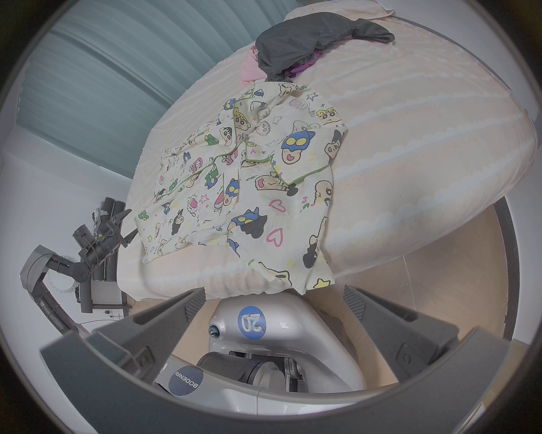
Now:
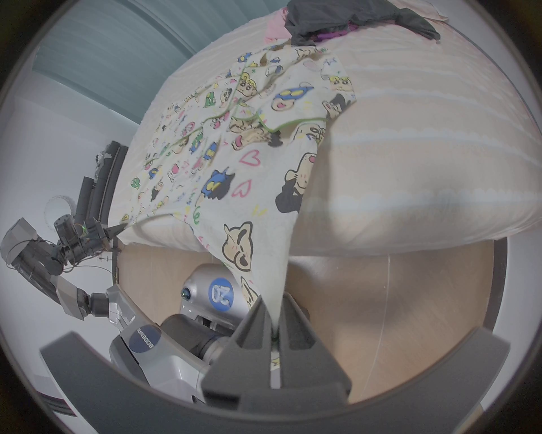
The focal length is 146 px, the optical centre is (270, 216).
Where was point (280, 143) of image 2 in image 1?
[297, 191]
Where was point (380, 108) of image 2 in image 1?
[368, 134]
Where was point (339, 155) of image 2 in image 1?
[348, 187]
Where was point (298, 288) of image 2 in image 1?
[326, 310]
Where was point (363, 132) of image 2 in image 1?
[361, 162]
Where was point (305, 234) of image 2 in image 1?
[336, 262]
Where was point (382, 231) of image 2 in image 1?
[399, 241]
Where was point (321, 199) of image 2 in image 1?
[343, 229]
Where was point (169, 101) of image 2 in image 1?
[161, 153]
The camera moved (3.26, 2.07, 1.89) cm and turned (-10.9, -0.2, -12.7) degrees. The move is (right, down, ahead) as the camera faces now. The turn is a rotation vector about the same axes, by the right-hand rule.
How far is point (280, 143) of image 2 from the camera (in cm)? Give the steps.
Match in image 1: (297, 191)
Lens distortion: small
Without the rotation = (297, 191) rotated by (10.9, 0.2, 12.7) degrees = (307, 168)
Disparity in x = 307 - 280 = 27 px
Pixels from centre = 307 - 270 = 37 px
Depth = (focal length * move right - pixels from centre * move ahead) / disparity = (146 * 3.26 - 37 * 1.89) / 27 = (475.96 - 69.93) / 27 = 406.03 / 27 = 15.0 cm
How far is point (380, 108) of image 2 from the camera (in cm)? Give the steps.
Match in image 1: (368, 134)
Lens distortion: too large to triangulate
Estimated depth ≈ 12.8 cm
